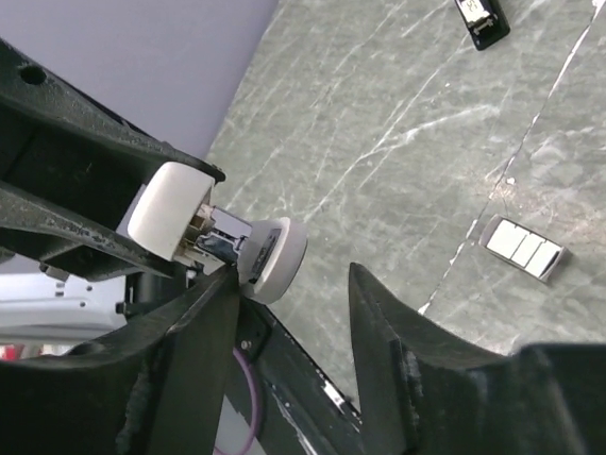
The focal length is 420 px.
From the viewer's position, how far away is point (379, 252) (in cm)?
43.1

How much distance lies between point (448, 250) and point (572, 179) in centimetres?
11.3

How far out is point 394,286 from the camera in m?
0.408

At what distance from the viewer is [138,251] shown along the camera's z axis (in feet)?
0.462

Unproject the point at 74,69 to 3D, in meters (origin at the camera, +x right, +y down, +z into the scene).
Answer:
(-0.338, -0.234, 0.613)

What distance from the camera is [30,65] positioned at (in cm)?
15.4

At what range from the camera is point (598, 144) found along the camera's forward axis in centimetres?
30.9

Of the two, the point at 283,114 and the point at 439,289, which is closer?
the point at 439,289

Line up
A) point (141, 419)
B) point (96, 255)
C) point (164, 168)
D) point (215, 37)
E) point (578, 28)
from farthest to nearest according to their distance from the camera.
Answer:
point (215, 37) → point (578, 28) → point (96, 255) → point (164, 168) → point (141, 419)

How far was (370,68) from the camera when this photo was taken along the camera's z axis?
1.647 feet

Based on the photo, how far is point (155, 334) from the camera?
0.083 meters

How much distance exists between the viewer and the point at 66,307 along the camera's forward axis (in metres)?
0.451

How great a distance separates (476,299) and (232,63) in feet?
1.938

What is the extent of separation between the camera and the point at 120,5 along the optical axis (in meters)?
0.612

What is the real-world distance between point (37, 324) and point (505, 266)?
47.5 cm

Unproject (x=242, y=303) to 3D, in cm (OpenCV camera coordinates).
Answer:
(-7.9, 10.0, 55.7)

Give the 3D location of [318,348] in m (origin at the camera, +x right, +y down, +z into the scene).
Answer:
(0.017, 0.132, 0.460)

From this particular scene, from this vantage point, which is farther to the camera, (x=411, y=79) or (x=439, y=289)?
(x=411, y=79)

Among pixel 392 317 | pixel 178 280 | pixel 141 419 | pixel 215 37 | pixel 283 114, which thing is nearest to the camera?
pixel 141 419

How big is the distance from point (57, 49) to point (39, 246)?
549 mm

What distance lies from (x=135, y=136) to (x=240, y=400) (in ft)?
1.471

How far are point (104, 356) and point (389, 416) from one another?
47 mm

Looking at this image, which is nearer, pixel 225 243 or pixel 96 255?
pixel 225 243
